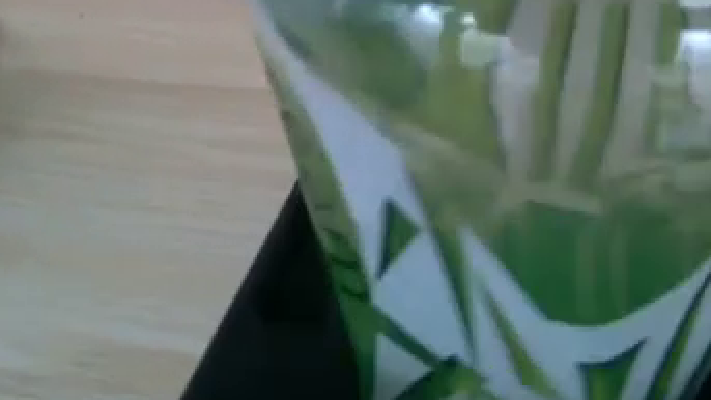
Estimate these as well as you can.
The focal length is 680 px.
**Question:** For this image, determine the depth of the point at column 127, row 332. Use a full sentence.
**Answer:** The distance between the lens and the point at column 127, row 332 is 23.7 cm.

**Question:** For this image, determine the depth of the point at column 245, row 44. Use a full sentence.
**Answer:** The distance between the lens and the point at column 245, row 44 is 37.3 cm.

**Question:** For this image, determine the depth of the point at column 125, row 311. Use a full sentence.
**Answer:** The distance between the lens and the point at column 125, row 311 is 24.3 cm.

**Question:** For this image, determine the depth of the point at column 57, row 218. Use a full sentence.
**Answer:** The distance between the lens and the point at column 57, row 218 is 28.4 cm.

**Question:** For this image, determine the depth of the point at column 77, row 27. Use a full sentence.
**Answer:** The distance between the lens and the point at column 77, row 27 is 41.5 cm.

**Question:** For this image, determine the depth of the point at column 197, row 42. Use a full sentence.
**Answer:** The distance between the lens and the point at column 197, row 42 is 38.2 cm.

